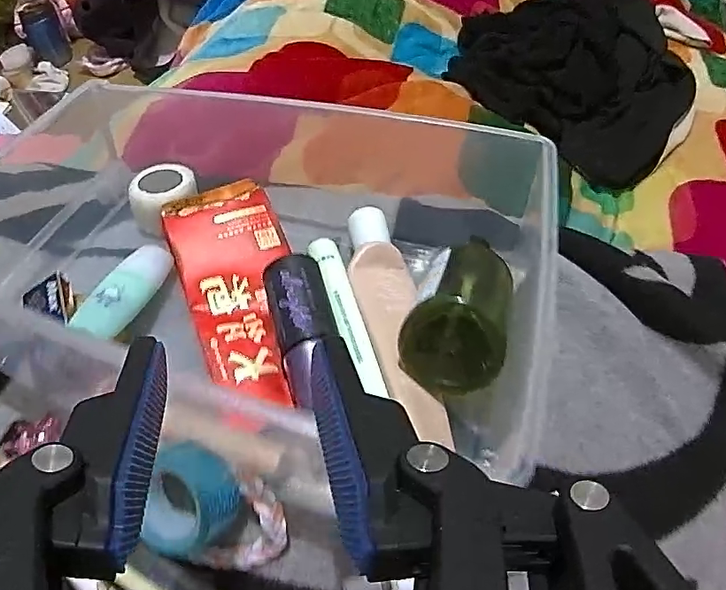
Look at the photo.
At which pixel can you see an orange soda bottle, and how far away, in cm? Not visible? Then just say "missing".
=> missing
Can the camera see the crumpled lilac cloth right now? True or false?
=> false
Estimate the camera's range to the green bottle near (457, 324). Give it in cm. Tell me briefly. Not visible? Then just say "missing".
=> Maybe 19.1 centimeters.
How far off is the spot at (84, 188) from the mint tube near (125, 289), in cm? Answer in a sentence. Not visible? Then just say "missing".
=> I get 9.9 centimeters.
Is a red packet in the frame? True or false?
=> true
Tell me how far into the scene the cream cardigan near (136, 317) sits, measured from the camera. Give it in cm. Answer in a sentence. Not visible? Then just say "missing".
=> missing
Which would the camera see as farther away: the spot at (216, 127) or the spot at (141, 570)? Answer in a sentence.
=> I'd go with the spot at (216, 127).
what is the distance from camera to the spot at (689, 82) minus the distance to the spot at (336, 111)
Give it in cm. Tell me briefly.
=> By about 27.9 centimeters.
